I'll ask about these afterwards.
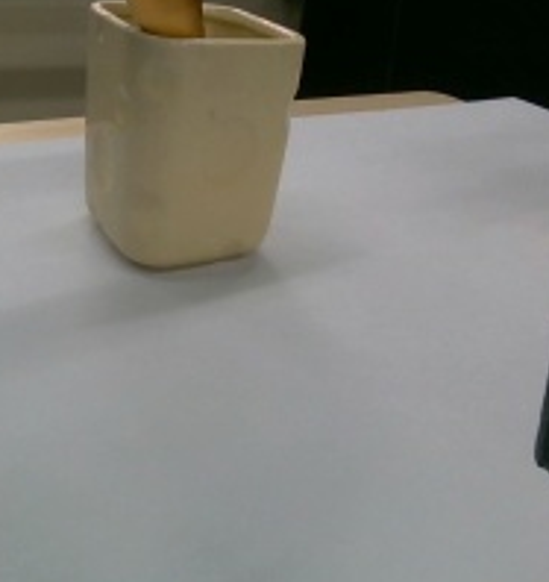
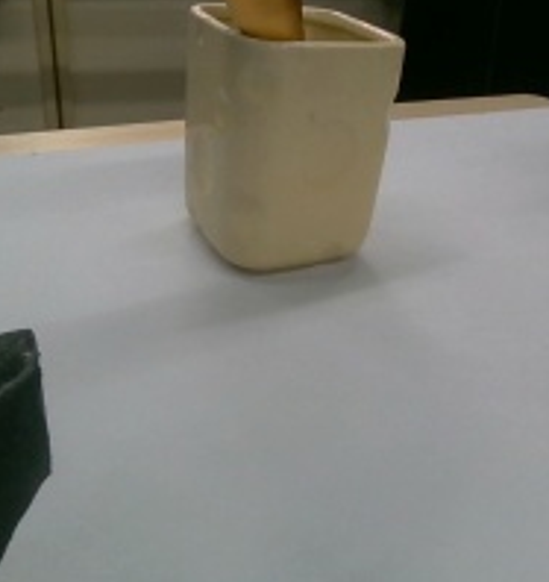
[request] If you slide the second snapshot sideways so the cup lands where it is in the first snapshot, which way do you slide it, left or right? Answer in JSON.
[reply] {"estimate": "left"}
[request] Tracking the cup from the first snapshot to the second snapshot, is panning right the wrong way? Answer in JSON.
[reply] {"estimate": "no"}
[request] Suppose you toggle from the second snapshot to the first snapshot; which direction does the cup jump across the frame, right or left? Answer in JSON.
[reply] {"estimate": "left"}
